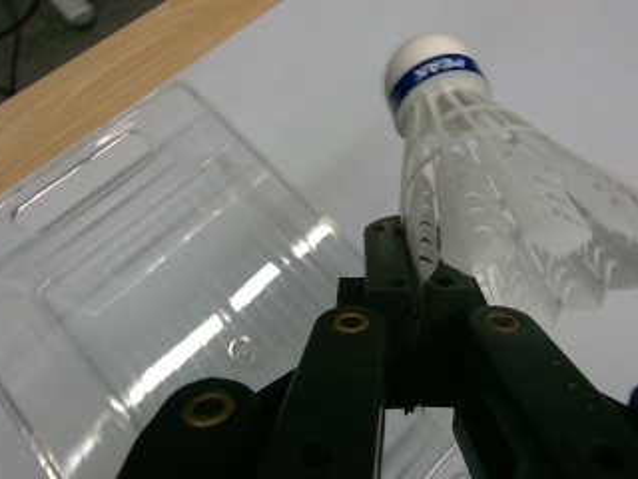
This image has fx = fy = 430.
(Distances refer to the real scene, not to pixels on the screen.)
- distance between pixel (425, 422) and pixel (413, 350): 19.0 cm
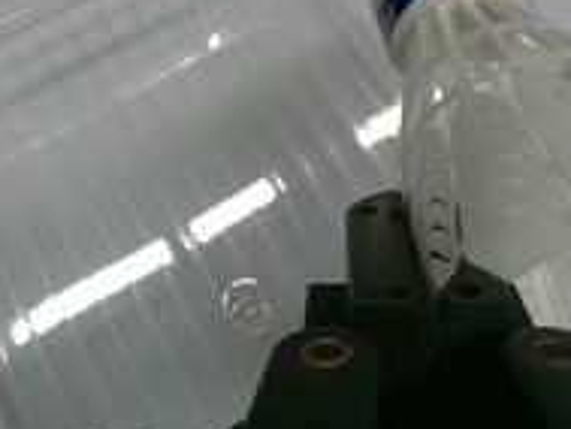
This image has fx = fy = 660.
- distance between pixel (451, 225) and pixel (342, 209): 10.7 cm
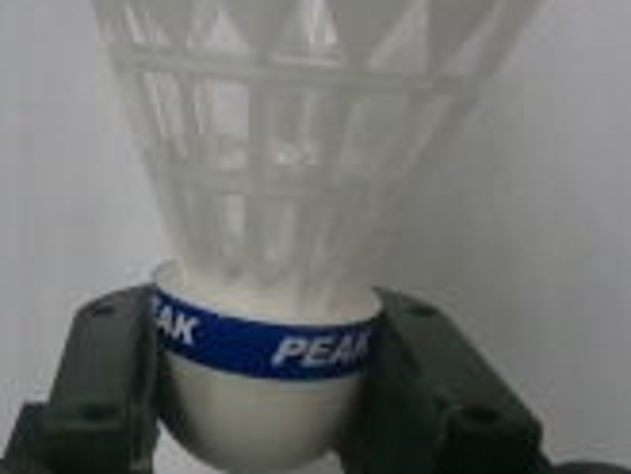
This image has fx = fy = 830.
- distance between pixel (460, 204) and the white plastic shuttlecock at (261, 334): 13.8 cm
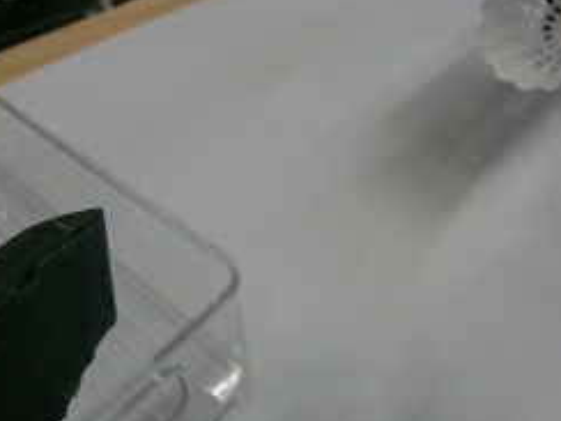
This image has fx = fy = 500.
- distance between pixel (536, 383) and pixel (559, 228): 10.6 cm
